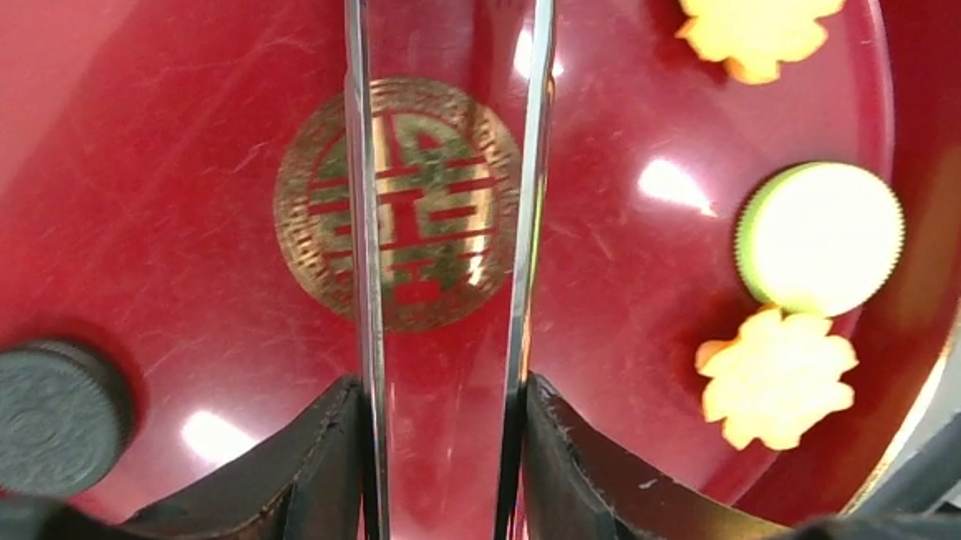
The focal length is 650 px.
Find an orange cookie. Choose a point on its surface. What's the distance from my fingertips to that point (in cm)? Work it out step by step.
Where the fingertips would meet: pixel (443, 387), depth ≈ 14.9 cm
Orange cookie: pixel (774, 385), depth ≈ 18.0 cm
Forward = object depth - fingertip depth = 18.0 - 14.9 = 3.1 cm
Right of the fingertips ≈ 9.3 cm
Down from the fingertips ≈ 0.3 cm
Distance = sqrt(forward^2 + right^2 + down^2) = sqrt(3.1^2 + 9.3^2 + 0.3^2) = 9.8 cm
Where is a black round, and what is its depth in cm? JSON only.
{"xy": [42, 411], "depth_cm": 17.5}
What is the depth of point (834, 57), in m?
0.173
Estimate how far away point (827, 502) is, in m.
0.184
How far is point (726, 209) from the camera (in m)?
0.182
